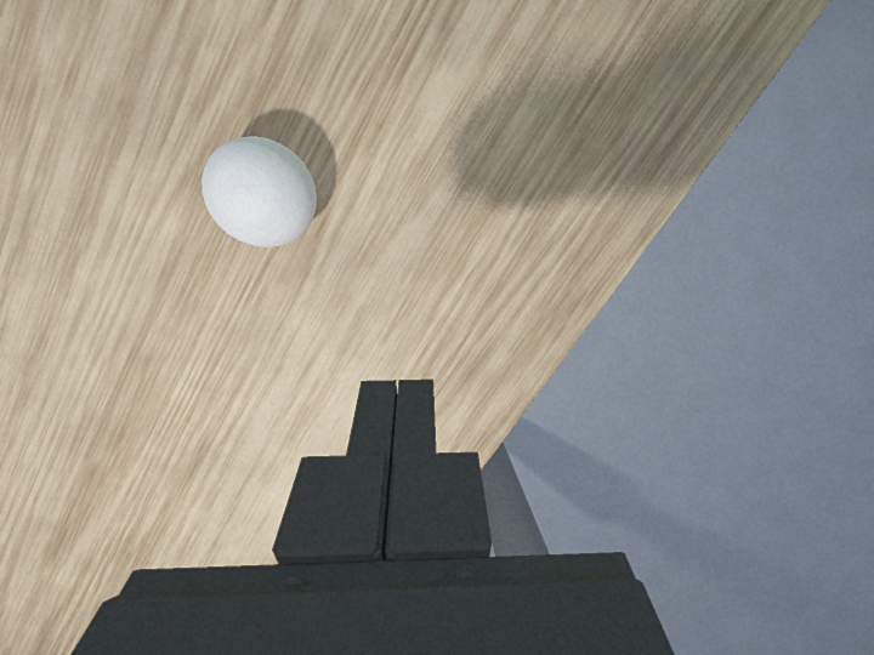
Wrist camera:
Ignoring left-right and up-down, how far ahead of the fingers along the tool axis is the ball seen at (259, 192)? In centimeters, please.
About 12.5 cm.
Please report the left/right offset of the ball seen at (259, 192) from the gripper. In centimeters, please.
8.3 cm left.
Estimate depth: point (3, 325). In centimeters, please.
About 28.7 cm.
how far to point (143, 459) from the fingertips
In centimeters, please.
About 32.1 cm.
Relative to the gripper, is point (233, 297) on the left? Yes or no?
Yes.
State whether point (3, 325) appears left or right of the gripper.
Left.
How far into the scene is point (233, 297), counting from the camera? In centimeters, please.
About 29.4 cm.
